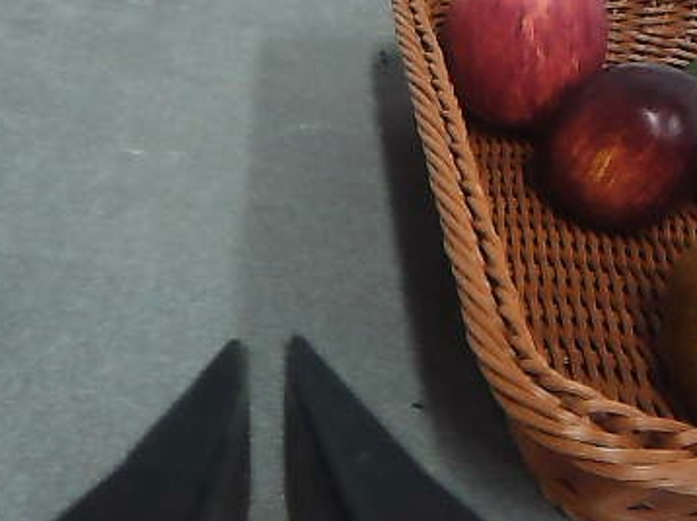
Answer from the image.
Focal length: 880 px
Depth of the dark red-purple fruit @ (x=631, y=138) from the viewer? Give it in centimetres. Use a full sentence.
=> The dark red-purple fruit @ (x=631, y=138) appears at a camera distance of 31.9 cm.
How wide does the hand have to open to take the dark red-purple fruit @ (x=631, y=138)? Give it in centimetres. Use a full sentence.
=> The width across the dark red-purple fruit @ (x=631, y=138) works out to 5.6 cm.
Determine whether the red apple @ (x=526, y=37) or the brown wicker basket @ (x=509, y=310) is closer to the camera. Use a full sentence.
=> Of the two, the red apple @ (x=526, y=37) and the brown wicker basket @ (x=509, y=310), the one nearest the camera is the brown wicker basket.
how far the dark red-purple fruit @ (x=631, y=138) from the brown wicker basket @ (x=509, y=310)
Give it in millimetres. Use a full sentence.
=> The real-world distance between the dark red-purple fruit @ (x=631, y=138) and the brown wicker basket @ (x=509, y=310) is approximately 126 mm.
